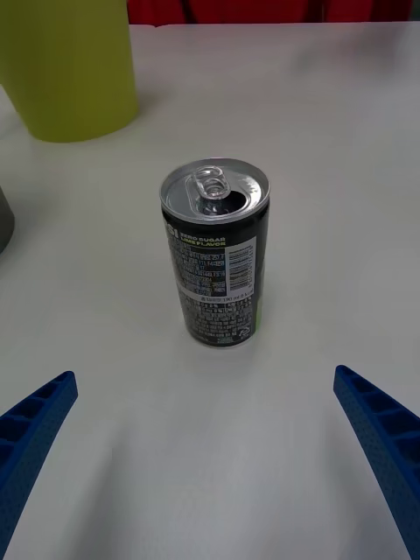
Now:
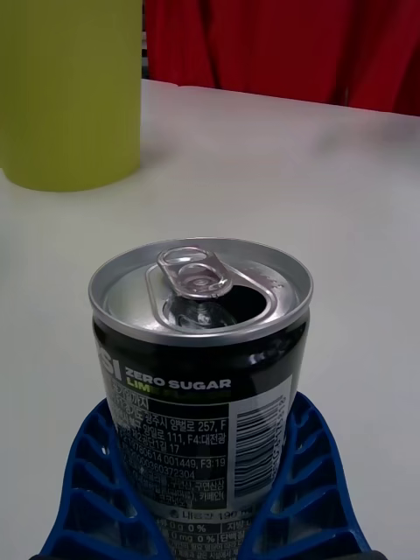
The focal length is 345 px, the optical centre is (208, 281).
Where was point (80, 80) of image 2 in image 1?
[85, 39]
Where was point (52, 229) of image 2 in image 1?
[84, 170]
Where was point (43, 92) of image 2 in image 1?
[57, 55]
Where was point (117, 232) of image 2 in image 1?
[136, 164]
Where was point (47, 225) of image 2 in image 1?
[80, 167]
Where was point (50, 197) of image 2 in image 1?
[74, 146]
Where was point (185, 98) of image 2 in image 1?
[166, 39]
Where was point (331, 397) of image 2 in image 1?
[306, 245]
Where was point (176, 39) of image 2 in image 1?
out of view
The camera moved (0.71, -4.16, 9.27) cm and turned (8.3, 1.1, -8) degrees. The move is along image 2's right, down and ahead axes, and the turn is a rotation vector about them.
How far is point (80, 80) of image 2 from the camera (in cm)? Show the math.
In image 1: (85, 39)
Lens distortion: small
Corrected for the turn = (85, 39) rotated by (-8.3, -1.1, 8) degrees = (117, 92)
Shift in x = 117 − 80 = 37 px
Pixels from centre = 117 − 208 = -91 px
Depth = (focal length × move right − pixels from centre × move ahead) / shift = (345 × 0.71 − (-91) × 9.27) / 37 = (244.95 − (-843.57)) / 37 = 1088.52 / 37 = 29.4 cm
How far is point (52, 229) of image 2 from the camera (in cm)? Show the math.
In image 1: (84, 170)
Lens distortion: small
Corrected for the turn = (84, 170) rotated by (-8.3, -1.1, 8) degrees = (94, 206)
Shift in x = 94 − 52 = 42 px
Pixels from centre = 94 − 208 = -114 px
Depth = (focal length × move right − pixels from centre × move ahead) / shift = (345 × 0.71 − (-114) × 9.27) / 42 = (244.95 − (-1056.78)) / 42 = 1301.73 / 42 = 31.0 cm
